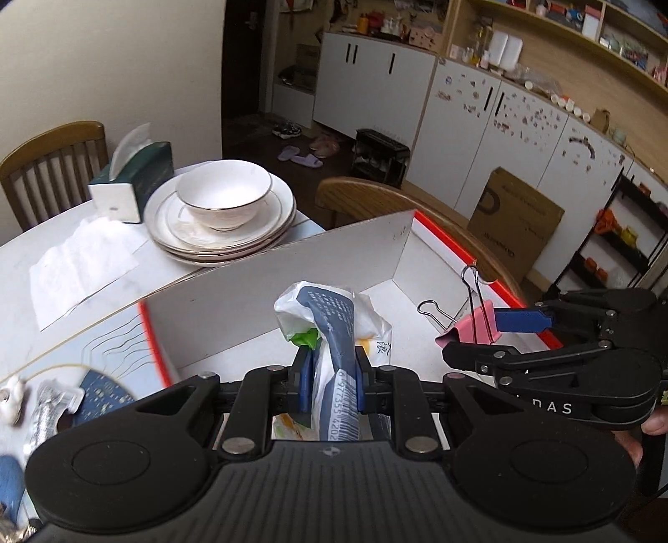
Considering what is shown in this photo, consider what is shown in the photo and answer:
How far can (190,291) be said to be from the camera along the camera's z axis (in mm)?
222

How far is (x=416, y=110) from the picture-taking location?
1717 mm

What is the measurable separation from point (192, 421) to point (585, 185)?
178.4 cm

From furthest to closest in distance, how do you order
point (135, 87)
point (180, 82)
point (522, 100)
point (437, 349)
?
point (522, 100), point (180, 82), point (135, 87), point (437, 349)

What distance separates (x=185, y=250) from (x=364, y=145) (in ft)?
6.42

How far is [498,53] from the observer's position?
52.43 inches

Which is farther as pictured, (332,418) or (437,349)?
(437,349)

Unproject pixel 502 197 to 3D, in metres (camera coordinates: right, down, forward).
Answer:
(0.898, -0.422, 1.418)

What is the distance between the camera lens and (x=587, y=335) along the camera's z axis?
0.499 feet

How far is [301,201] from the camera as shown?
1.84m

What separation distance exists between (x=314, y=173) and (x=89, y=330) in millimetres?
1988

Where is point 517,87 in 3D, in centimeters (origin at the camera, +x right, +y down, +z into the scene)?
(98.3, -100.3, 119.5)

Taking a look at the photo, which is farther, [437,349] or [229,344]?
[437,349]

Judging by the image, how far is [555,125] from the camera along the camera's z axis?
114.1 centimetres

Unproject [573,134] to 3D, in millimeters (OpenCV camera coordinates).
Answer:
(1211, -720, 1085)

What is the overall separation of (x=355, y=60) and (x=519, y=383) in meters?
2.34

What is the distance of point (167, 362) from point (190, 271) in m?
0.18

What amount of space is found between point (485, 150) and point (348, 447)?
6.081 feet

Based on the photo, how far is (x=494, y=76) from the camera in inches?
49.50

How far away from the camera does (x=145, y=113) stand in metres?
0.89

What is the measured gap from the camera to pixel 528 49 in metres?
1.19

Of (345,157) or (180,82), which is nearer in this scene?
(180,82)

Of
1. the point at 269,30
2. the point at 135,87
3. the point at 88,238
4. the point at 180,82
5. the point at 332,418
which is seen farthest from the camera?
the point at 269,30
